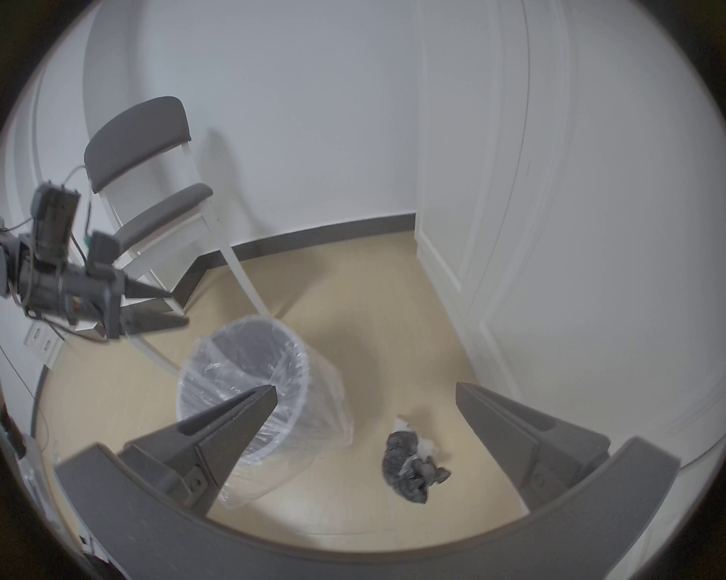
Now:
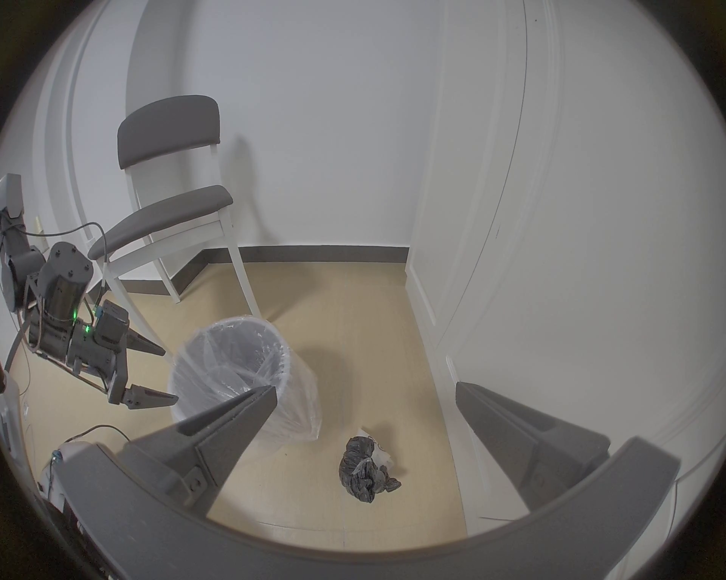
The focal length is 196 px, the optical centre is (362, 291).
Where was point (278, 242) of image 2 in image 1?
[273, 233]
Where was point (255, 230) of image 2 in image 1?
[246, 224]
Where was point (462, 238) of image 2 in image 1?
[481, 188]
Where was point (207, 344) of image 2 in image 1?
[210, 353]
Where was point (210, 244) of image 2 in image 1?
[200, 246]
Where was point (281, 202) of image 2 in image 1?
[268, 190]
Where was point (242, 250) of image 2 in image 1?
[236, 249]
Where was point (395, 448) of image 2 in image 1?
[436, 432]
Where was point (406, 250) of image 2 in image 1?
[413, 217]
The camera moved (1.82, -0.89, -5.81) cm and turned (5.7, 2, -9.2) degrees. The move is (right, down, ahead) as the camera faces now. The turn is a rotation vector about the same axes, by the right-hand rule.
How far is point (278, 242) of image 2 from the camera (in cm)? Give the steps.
In image 1: (273, 233)
Lens distortion: too large to triangulate
Depth by eye ≈ 90.7 cm
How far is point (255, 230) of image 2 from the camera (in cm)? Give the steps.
In image 1: (246, 224)
Lens distortion: too large to triangulate
Depth by eye ≈ 85.3 cm
